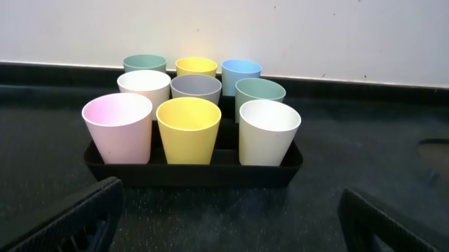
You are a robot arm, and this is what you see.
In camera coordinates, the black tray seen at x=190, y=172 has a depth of two hundred eighty-three millimetres.
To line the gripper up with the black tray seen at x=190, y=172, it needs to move forty-six millimetres to the left.
